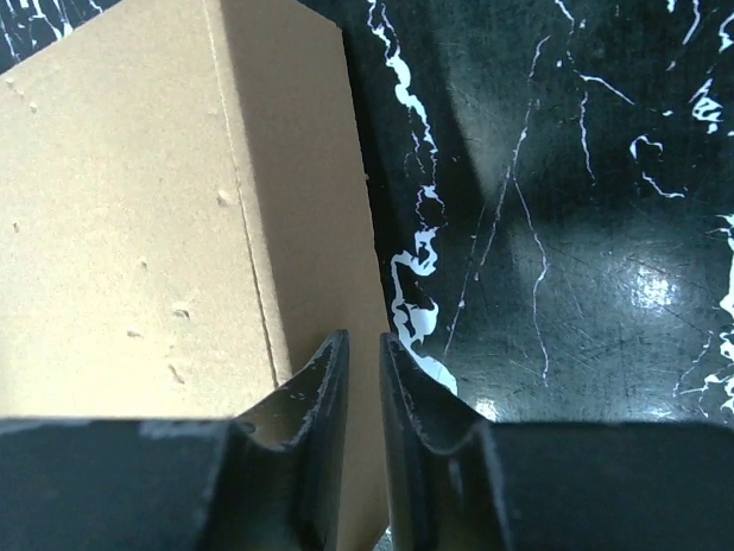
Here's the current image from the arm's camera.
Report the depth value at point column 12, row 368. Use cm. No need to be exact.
22 cm
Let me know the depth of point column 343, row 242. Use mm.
158 mm
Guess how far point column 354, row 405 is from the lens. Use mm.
152 mm
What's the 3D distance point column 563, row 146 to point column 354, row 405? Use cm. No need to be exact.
11 cm
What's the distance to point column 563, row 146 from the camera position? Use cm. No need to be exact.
15 cm
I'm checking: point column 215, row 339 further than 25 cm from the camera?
No
